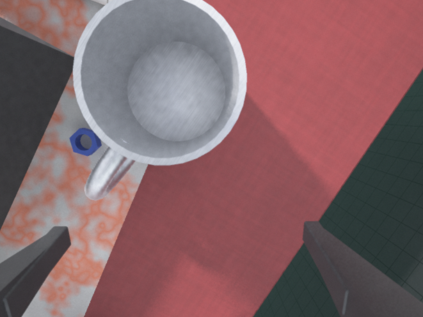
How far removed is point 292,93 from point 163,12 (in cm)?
10.2

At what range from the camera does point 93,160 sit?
0.655 ft

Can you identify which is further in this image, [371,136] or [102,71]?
[371,136]

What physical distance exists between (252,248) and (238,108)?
0.421 feet

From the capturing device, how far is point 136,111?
7.54 inches

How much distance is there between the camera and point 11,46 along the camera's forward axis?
0.417 ft

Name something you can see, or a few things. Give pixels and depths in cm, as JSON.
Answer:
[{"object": "nut", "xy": [78, 145], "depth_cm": 19.3}, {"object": "mug", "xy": [157, 82], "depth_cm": 18.9}]

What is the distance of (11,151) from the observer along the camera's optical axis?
168mm

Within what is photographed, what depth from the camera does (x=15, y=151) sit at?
0.565ft

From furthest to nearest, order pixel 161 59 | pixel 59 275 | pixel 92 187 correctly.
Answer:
pixel 59 275, pixel 161 59, pixel 92 187

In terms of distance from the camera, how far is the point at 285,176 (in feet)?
0.676

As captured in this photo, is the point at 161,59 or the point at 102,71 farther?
the point at 161,59

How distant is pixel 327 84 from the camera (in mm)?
197

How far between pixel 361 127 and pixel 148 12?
15.7 cm

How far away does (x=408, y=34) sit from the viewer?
19.3cm

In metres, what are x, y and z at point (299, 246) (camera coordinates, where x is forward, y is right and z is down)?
(0.215, 0.065, 0.065)

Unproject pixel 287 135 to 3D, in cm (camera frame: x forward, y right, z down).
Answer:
(20.1, 5.3, -1.6)

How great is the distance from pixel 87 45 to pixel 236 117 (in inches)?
2.59
